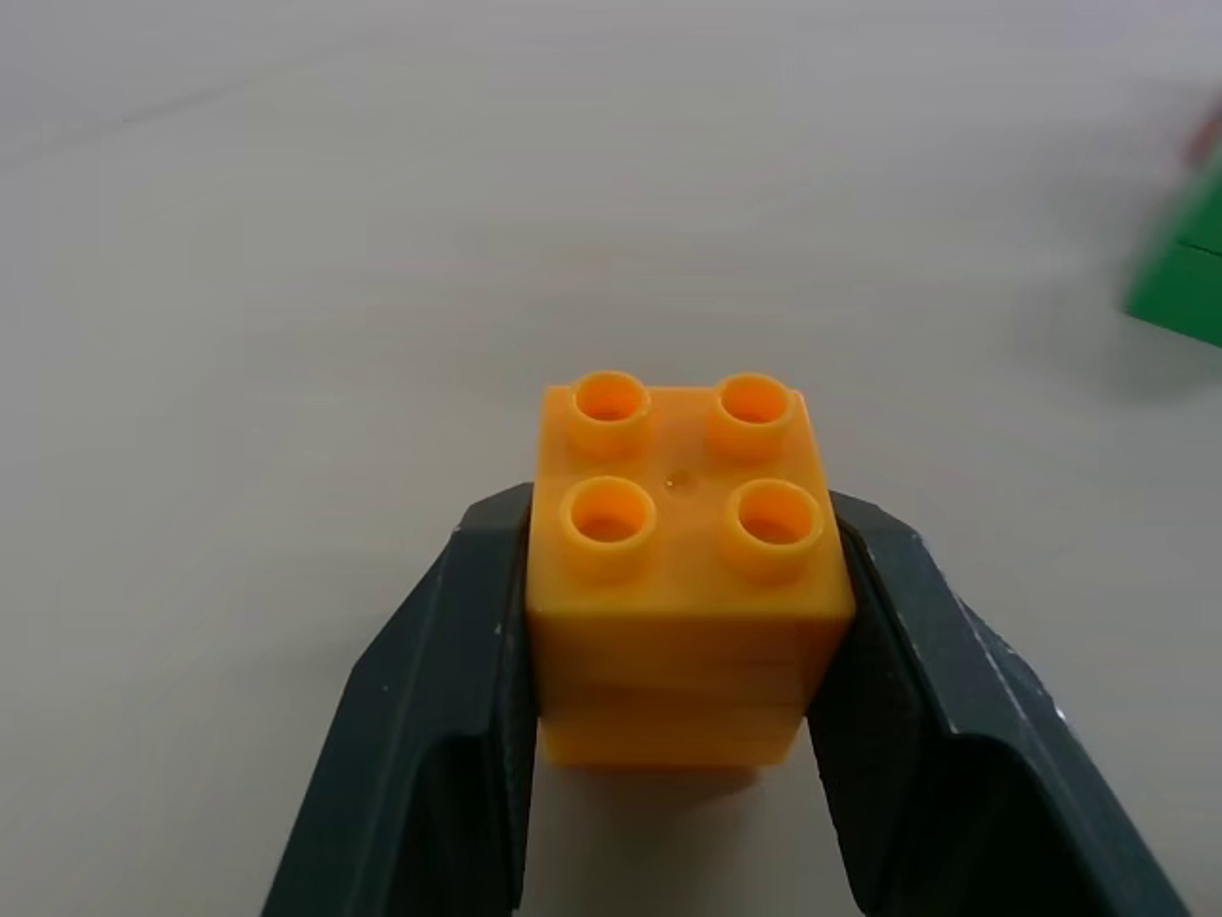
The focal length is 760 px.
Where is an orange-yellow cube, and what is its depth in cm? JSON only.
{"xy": [682, 570], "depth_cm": 7.2}
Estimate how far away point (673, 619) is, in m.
0.07
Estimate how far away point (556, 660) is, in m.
0.08
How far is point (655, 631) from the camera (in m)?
0.07
